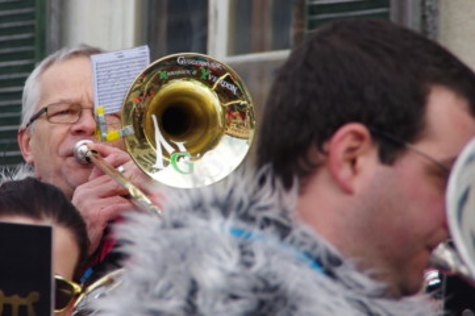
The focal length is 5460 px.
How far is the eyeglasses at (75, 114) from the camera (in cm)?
893.1
